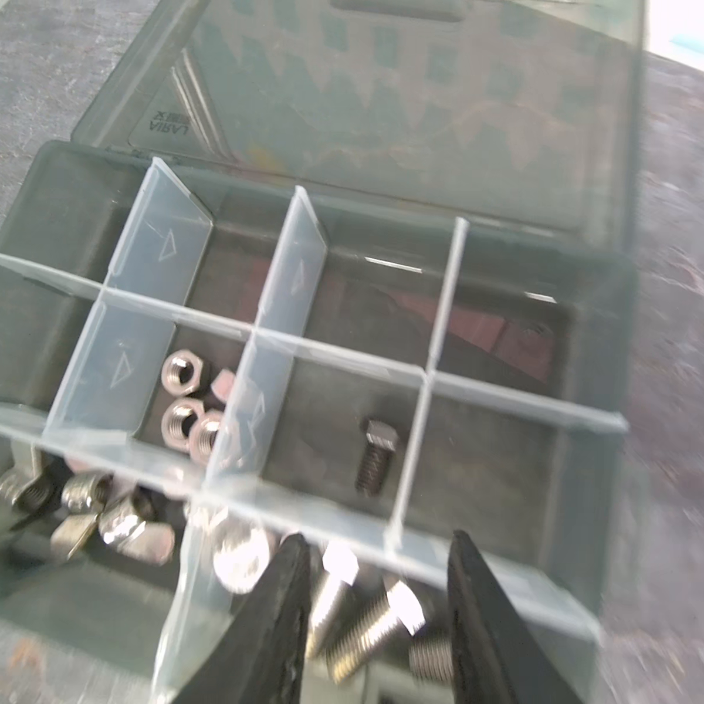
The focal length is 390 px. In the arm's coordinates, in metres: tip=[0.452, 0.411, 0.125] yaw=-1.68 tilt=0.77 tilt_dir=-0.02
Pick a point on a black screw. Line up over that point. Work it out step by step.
Black screw: pixel (382, 436)
Where the gripper would land: (392, 514)
Error right in the image ≈ -0.004 m
Error up in the image ≈ 0.033 m
Image right, in the arm's axes = (cos(yaw), sin(yaw)) = (cos(-1.68), sin(-1.68)) = (-0.109, -0.994)
Image up, in the arm's axes = (-sin(yaw), cos(yaw)) = (0.994, -0.109)
Move = error right × image right + error up × image up = -0.004 × (-0.109, -0.994) + 0.033 × (0.994, -0.109) = (0.033, 0.000) m
New position = tip + move = (0.452, 0.411) + (0.033, 0.000) = (0.485, 0.411) m
Distance to move = √(0.033² + 0.000²) = 0.033 m
Lined up before the move (within 0.02 m)? 0.033 ≥ 0.02, so no
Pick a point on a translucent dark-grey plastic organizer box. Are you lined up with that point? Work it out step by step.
Translucent dark-grey plastic organizer box: pixel (280, 125)
Where the gripper would land: (392, 514)
Error right in the image ≈ -0.068 m
Error up in the image ≈ 0.214 m
Image right, in the arm's axes = (cos(yaw), sin(yaw)) = (cos(-1.68), sin(-1.68)) = (-0.109, -0.994)
Image up, in the arm's axes = (-sin(yaw), cos(yaw)) = (0.994, -0.109)
Move = error right × image right + error up × image up = -0.068 × (-0.109, -0.994) + 0.214 × (0.994, -0.109) = (0.220, 0.044) m
New position = tip + move = (0.452, 0.411) + (0.220, 0.044) = (0.672, 0.455) m
Distance to move = √(0.220² + 0.044²) = 0.224 m
Lined up (within 0.02 m)? 0.224 ≥ 0.02, so no
